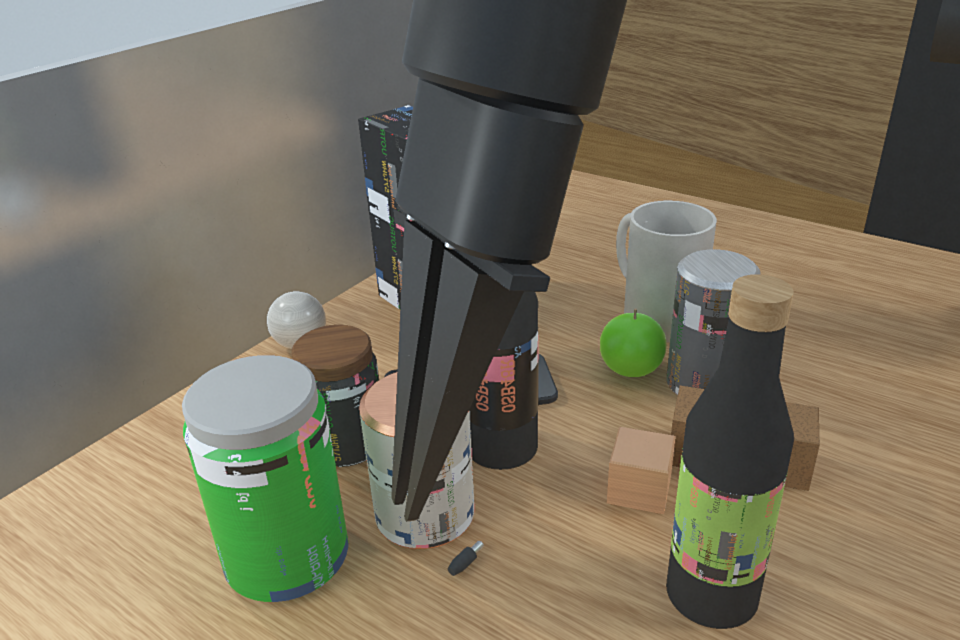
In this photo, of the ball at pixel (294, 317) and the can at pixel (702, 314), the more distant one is the ball.
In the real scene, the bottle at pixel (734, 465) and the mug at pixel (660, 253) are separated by 0.33 meters, point to point.
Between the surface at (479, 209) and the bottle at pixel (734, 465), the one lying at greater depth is the bottle at pixel (734, 465).
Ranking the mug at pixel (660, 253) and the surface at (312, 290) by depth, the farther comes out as the surface at (312, 290).
